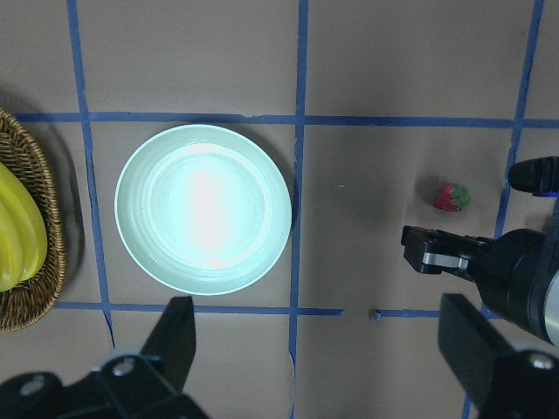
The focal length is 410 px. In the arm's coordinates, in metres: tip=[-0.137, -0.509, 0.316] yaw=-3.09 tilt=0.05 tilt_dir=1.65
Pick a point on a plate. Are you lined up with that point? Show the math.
Plate: pixel (203, 202)
Going straight down, the gripper lands at: (302, 172)
Error right in the picture ≈ -0.115 m
Error up in the picture ≈ -0.032 m
Picture right, in the arm's axes = (cos(yaw), sin(yaw)) = (cos(-3.09), sin(-3.09)) = (-0.999, -0.052)
Picture up, in the arm's axes = (-sin(yaw), cos(yaw)) = (0.052, -0.999)
Move = error right × picture right + error up × picture up = -0.115 × (-0.999, -0.052) + (-0.032) × (0.052, -0.999) = (0.113, 0.038) m
New position = tip + move = (-0.137, -0.509) + (0.113, 0.038) = (-0.024, -0.471) m
Length of the move = √(0.113² + 0.038²) = 0.119 m
Lined up (within 0.02 m)? 0.119 ≥ 0.02, so no
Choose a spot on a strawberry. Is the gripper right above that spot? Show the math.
Strawberry: pixel (452, 198)
Going straight down, the gripper lands at: (302, 172)
Error right in the picture ≈ 0.161 m
Error up in the picture ≈ -0.026 m
Picture right, in the arm's axes = (cos(yaw), sin(yaw)) = (cos(-3.09), sin(-3.09)) = (-0.999, -0.052)
Picture up, in the arm's axes = (-sin(yaw), cos(yaw)) = (0.052, -0.999)
Move = error right × picture right + error up × picture up = 0.161 × (-0.999, -0.052) + (-0.026) × (0.052, -0.999) = (-0.162, 0.018) m
New position = tip + move = (-0.137, -0.509) + (-0.162, 0.018) = (-0.299, -0.491) m
Length of the move = √((-0.162)² + 0.018²) = 0.163 m
Lined up (within 0.02 m)? 0.163 ≥ 0.02, so no
